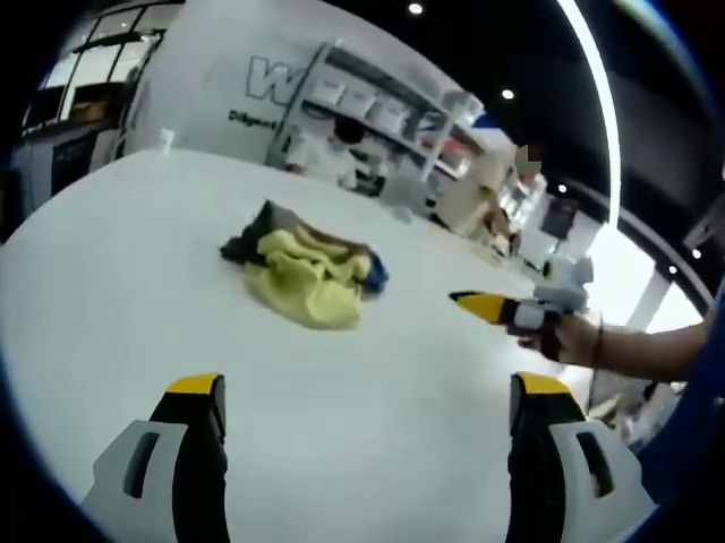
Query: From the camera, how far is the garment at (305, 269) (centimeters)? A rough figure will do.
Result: 26 cm
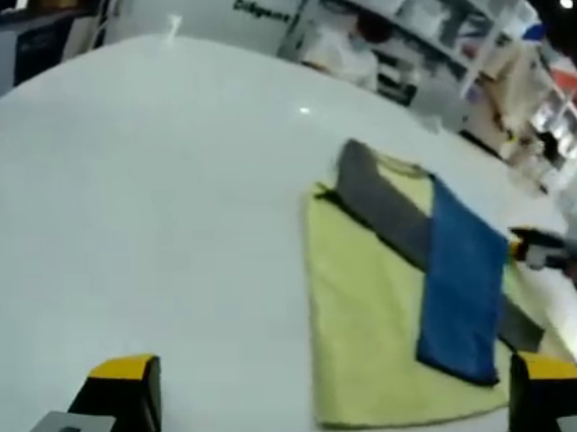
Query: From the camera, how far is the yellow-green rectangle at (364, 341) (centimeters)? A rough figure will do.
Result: 19 cm
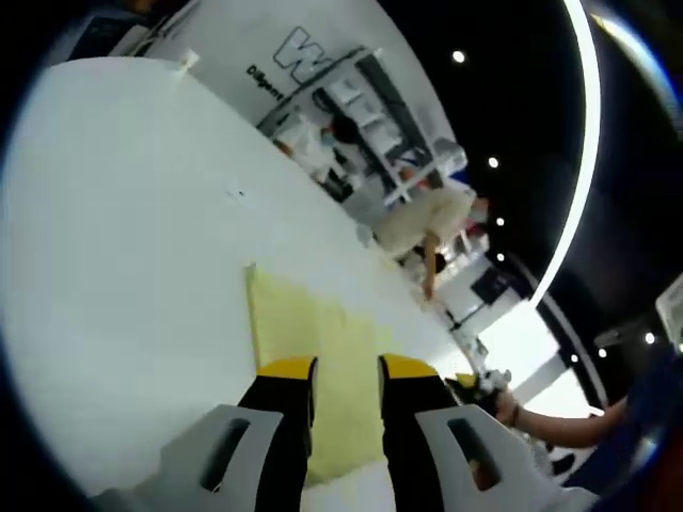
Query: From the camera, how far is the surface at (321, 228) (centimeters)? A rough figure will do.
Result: 59 cm
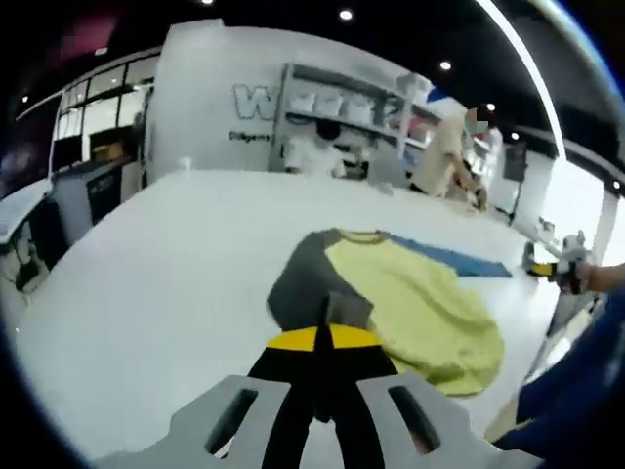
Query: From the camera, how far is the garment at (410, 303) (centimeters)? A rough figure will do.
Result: 29 cm
